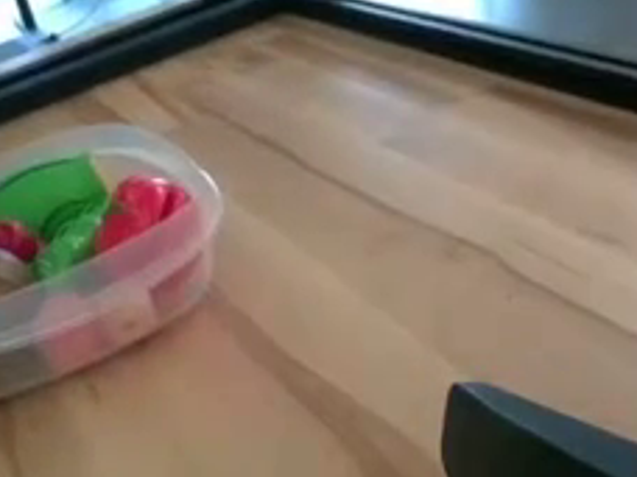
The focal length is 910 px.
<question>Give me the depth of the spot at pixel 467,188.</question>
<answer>467mm</answer>
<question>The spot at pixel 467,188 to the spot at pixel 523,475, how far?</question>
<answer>374mm</answer>
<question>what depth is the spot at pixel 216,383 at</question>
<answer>361mm</answer>
